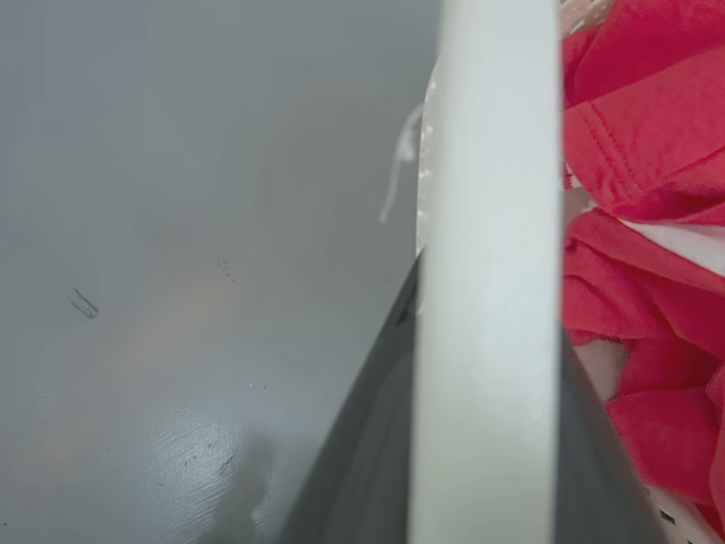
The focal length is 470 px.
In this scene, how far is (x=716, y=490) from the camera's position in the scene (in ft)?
0.46

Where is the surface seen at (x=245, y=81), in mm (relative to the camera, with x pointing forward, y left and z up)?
(287, 69, 113)

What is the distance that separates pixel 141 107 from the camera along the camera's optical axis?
0.962ft

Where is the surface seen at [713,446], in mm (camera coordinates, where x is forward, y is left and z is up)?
(146, -120, -61)

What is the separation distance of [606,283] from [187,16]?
0.27 m

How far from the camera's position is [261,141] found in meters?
0.29

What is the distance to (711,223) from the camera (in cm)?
13.6

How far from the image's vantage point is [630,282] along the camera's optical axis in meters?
0.16

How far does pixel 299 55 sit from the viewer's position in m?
0.28

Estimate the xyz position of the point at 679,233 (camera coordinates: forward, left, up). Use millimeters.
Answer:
(134, -101, 12)

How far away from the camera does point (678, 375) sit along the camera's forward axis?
0.17 m

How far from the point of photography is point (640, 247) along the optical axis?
0.14 m

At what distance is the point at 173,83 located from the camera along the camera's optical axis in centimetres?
29.0
